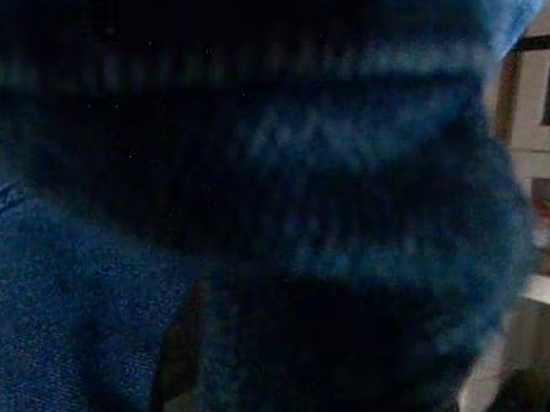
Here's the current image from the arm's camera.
What's the distance to the spot at pixel (x=276, y=378) from the camera position? (in mm) Number only.
Answer:
57
What is the distance between the camera and the spot at pixel (x=59, y=367)? (in mm) Number only.
Answer:
99
How far into the scene is the spot at pixel (x=125, y=342), counting from the camera? (in mm) Number only.
Answer:
99
Estimate the camera's range to the spot at pixel (x=9, y=319). (in mm) Number only.
Answer:
103
